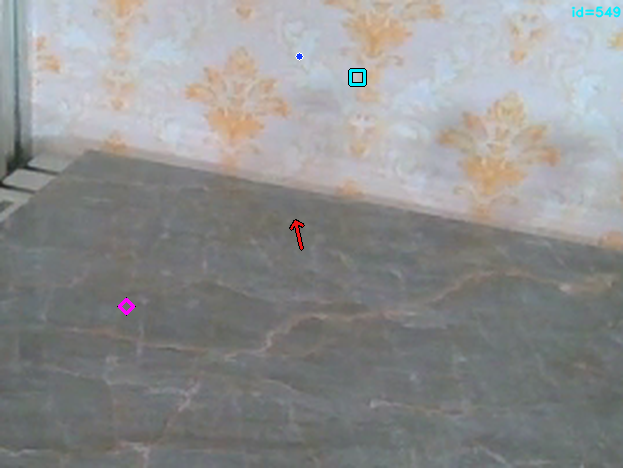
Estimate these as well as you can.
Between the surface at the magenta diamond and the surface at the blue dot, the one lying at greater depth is the surface at the blue dot.
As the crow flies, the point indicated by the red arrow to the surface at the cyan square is 0.088 m.
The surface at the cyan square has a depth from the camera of 0.501 m.
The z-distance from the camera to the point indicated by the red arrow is 0.470 m.
